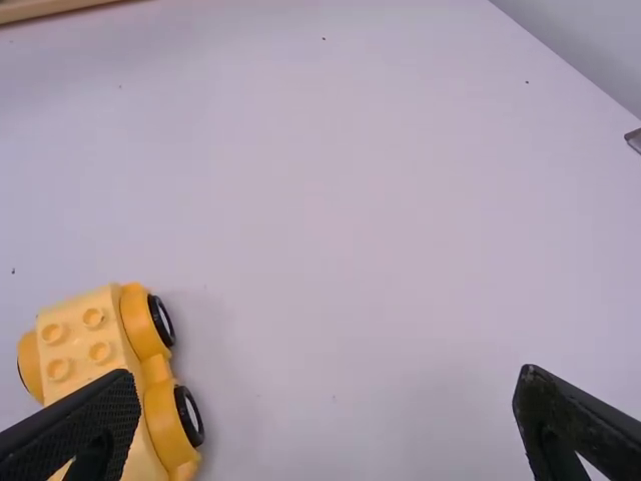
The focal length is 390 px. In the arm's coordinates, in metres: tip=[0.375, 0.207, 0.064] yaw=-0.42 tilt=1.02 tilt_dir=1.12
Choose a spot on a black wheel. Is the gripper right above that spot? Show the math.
Black wheel: at (185, 405)
Spot straight below the gripper: (315, 439)
Gap right in the picture: about -0.055 m
Gap up in the picture: about 0.010 m
Picture right, in the arm's axes = (cos(yaw), sin(yaw)) = (cos(-0.42), sin(-0.42)) = (0.913, -0.408)
Picture up, in the arm's axes = (-sin(yaw), cos(yaw)) = (0.408, 0.913)
Move = gap right * picture right + gap up * picture up = -0.055 * (0.913, -0.408) + 0.010 * (0.408, 0.913) = (-0.046, 0.032) m
Target = tip + move = (0.375, 0.207) + (-0.046, 0.032) = (0.329, 0.239) m
Length of the move = sqrt((-0.046)^2 + 0.032^2) = 0.056 m
Lined up (within 0.02 m)? 0.056 >= 0.02, so no
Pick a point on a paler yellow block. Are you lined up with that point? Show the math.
Paler yellow block: at (116, 326)
Spot straight below the gripper: (315, 439)
Gap right in the picture: about -0.084 m
Gap up in the picture: about 0.038 m
Picture right, in the arm's axes = (cos(yaw), sin(yaw)) = (cos(-0.42), sin(-0.42)) = (0.913, -0.408)
Picture up, in the arm's axes = (-sin(yaw), cos(yaw)) = (0.408, 0.913)
Move = gap right * picture right + gap up * picture up = -0.084 * (0.913, -0.408) + 0.038 * (0.408, 0.913) = (-0.061, 0.069) m
Target = tip + move = (0.375, 0.207) + (-0.061, 0.069) = (0.314, 0.276) m
Length of the move = sqrt((-0.061)^2 + 0.069^2) = 0.092 m
Lined up (within 0.02 m)? 0.092 >= 0.02, so no
